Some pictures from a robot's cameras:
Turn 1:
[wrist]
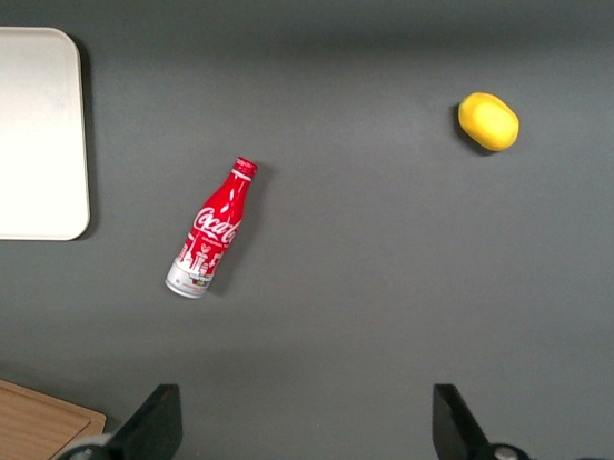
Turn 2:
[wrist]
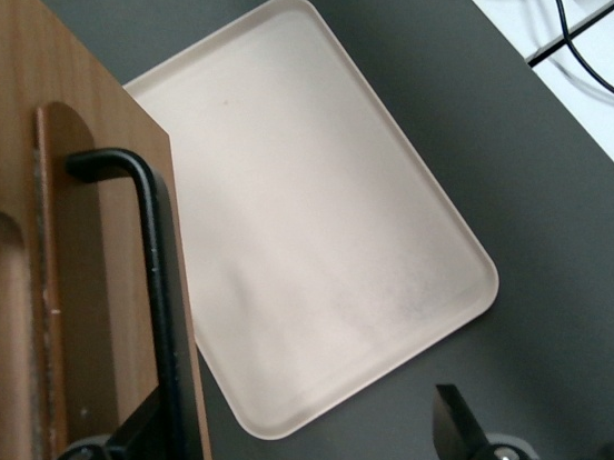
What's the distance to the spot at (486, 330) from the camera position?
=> 38 cm
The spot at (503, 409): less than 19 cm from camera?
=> No
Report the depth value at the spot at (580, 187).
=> 40 cm
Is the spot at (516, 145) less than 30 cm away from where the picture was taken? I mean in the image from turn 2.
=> No
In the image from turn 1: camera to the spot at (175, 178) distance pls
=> 58 cm
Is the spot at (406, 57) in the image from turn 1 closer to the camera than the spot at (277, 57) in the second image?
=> No
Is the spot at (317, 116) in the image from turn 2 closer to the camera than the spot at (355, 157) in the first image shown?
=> Yes
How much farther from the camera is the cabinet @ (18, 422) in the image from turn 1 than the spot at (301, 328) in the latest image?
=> 15 cm
